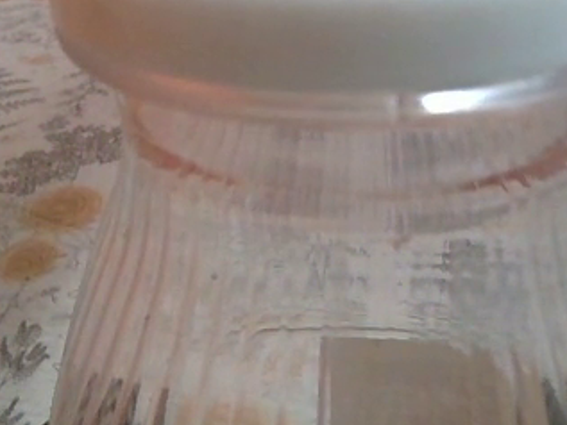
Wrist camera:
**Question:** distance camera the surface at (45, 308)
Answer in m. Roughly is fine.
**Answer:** Estimated at 0.30m.

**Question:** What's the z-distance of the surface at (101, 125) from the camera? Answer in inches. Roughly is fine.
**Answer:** The depth is 17in.

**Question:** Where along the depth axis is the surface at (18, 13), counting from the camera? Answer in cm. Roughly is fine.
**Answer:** Roughly 62cm.

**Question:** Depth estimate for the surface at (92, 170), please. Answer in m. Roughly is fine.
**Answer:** Around 0.39m.

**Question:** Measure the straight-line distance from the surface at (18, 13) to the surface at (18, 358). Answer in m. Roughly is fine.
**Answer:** Looks like 0.43m.

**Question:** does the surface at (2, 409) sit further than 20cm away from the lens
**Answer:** Yes

